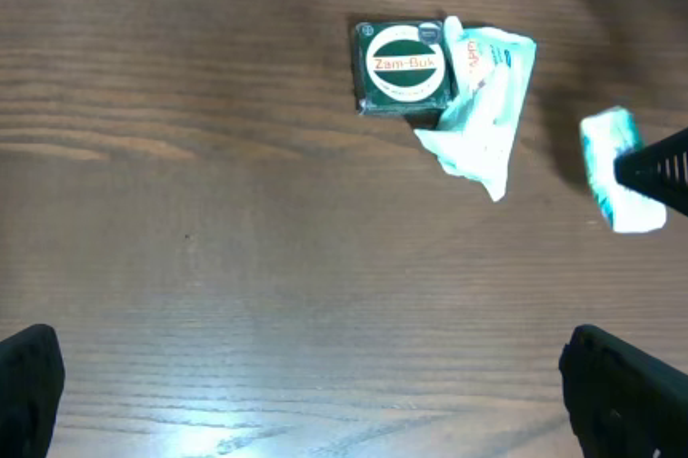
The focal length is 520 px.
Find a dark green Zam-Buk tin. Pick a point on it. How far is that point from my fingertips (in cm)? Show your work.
Where the fingertips would meet: at (302, 357), depth ≈ 9.5 cm
Dark green Zam-Buk tin: at (401, 67), depth ≈ 36.1 cm
Forward = object depth - fingertip depth = 36.1 - 9.5 = 26.6 cm
Right of the fingertips ≈ 6.6 cm
Down from the fingertips ≈ -10.7 cm
Distance = √(forward² + right² + down²) = √(26.6² + 6.6² + (-10.7)²) = 29.4 cm
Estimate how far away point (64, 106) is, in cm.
36.0
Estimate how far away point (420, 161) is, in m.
0.378
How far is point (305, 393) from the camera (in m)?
0.346
